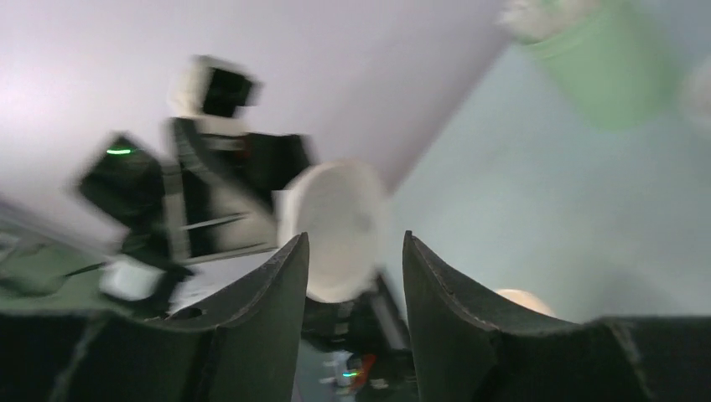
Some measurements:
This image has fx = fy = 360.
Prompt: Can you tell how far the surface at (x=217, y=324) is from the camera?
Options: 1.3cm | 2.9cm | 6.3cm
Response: 6.3cm

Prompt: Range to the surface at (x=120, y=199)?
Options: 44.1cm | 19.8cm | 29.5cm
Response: 29.5cm

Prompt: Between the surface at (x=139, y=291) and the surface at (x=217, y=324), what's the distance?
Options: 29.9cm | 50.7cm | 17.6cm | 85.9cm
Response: 50.7cm

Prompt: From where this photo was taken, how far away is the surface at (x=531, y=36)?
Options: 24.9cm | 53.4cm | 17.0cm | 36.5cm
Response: 36.5cm

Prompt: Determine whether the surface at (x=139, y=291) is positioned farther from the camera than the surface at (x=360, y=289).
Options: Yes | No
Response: Yes

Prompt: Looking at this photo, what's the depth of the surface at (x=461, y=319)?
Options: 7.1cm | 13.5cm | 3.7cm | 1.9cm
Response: 7.1cm

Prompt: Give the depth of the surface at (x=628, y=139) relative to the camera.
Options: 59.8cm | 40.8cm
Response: 40.8cm

